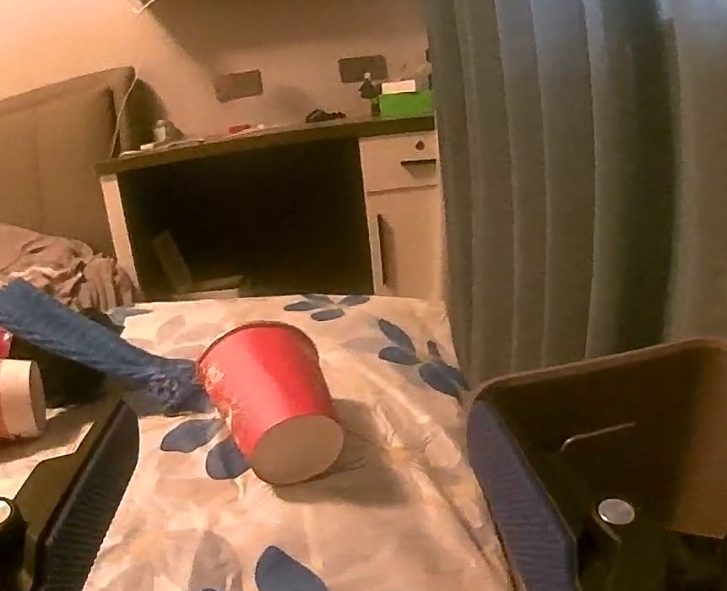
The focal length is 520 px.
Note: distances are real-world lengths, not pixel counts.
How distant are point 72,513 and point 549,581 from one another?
7.8 centimetres

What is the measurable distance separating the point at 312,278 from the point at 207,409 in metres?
1.332

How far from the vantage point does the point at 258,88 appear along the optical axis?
1759 millimetres

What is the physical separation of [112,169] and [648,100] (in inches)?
49.73

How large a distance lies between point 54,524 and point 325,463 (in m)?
0.211

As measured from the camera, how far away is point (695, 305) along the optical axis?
525 mm

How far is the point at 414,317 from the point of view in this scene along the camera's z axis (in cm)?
51.1

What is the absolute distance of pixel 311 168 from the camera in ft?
4.965

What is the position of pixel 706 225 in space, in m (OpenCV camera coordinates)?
(0.380, -0.072, 0.481)

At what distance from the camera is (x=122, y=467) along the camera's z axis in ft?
0.302

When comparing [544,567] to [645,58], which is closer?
[544,567]

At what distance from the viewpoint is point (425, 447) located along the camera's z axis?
1.025 ft

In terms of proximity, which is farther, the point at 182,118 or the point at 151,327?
the point at 182,118

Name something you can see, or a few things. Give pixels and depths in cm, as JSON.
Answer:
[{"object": "blue curtain", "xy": [557, 62], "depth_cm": 63.3}, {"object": "brown bin", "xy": [692, 451], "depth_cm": 35.3}, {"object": "dark desk", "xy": [253, 206], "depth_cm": 162.5}]

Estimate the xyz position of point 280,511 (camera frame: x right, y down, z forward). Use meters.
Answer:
(-0.039, 0.109, 0.244)

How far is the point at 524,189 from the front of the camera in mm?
835

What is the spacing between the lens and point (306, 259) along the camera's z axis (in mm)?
1642

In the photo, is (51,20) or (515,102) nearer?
(515,102)
